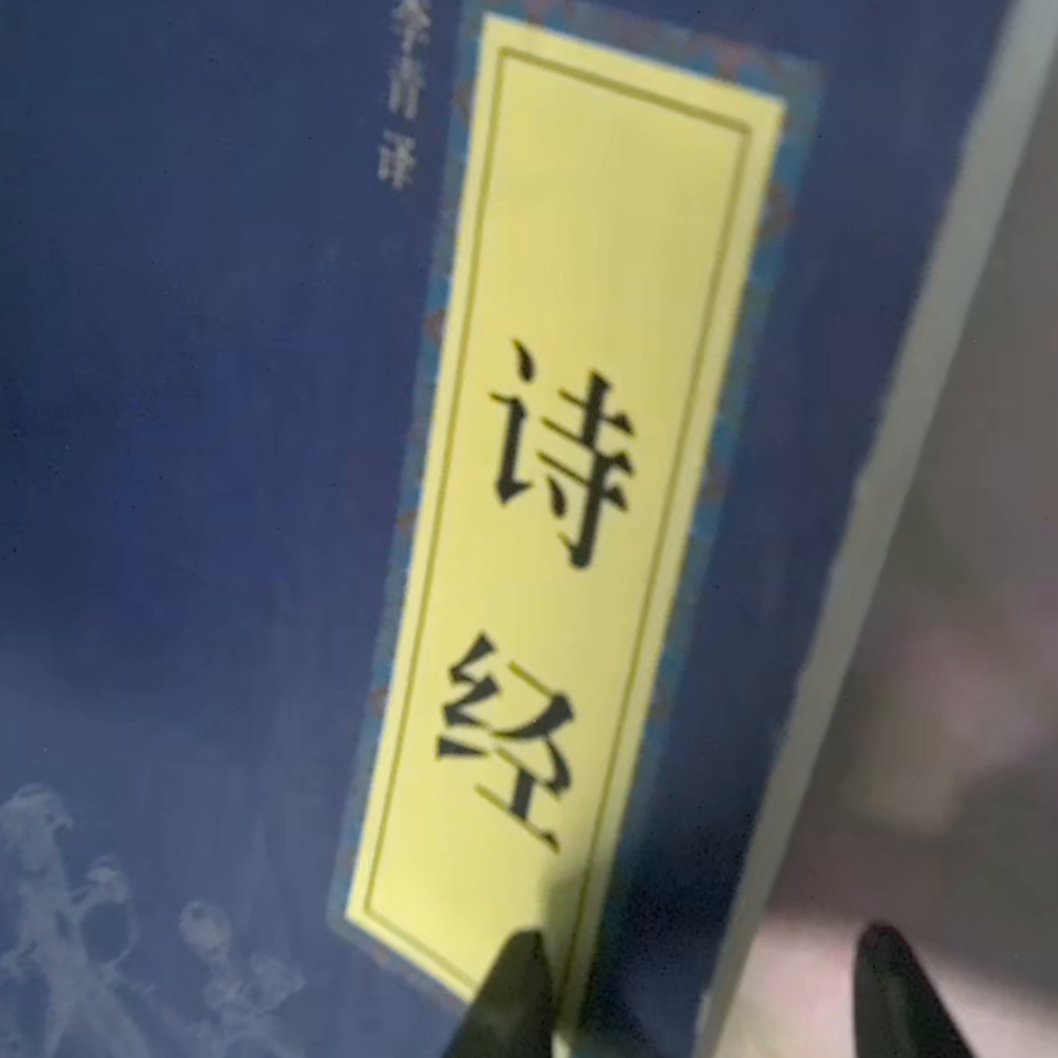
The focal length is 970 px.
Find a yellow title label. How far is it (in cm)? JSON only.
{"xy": [614, 151], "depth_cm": 8.2}
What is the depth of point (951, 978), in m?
0.103
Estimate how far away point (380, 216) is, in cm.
9.2
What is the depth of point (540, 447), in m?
0.088
